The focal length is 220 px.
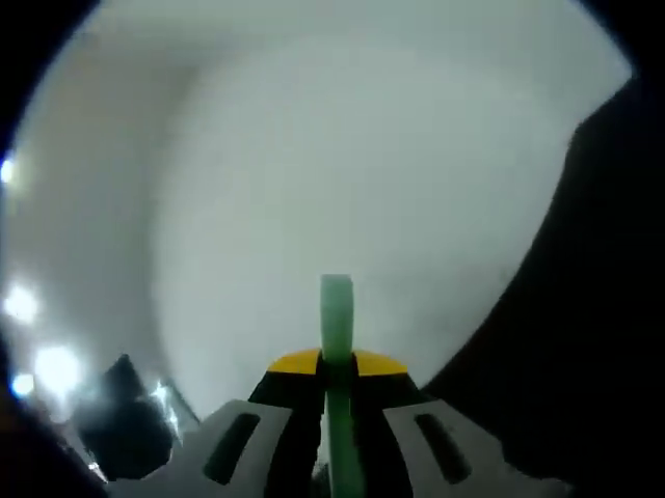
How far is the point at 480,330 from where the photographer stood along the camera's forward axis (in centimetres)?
33.6

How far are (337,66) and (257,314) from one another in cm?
72.5

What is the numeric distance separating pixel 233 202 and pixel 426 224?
0.534 meters

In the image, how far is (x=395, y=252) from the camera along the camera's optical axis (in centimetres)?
42.2

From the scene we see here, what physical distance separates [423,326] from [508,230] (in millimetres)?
259

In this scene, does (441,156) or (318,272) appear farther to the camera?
(318,272)

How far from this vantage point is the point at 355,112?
0.415 metres

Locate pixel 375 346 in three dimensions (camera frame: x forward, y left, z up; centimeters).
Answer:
(46.3, -9.2, -22.3)

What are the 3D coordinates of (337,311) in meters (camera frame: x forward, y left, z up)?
(0.095, -0.001, -0.028)

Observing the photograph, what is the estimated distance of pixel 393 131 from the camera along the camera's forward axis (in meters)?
0.389

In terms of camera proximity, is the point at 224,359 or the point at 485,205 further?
the point at 224,359

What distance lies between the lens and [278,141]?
0.510 meters

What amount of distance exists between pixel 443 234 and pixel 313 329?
0.377m

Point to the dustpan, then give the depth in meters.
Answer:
[337, 322], 0.095 meters

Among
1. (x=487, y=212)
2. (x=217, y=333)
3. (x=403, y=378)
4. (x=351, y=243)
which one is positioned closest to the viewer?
(x=403, y=378)

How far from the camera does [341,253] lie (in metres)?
0.472

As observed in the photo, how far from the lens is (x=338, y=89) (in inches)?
16.62

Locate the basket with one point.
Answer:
(125, 415)

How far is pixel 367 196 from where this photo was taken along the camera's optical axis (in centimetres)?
43.2
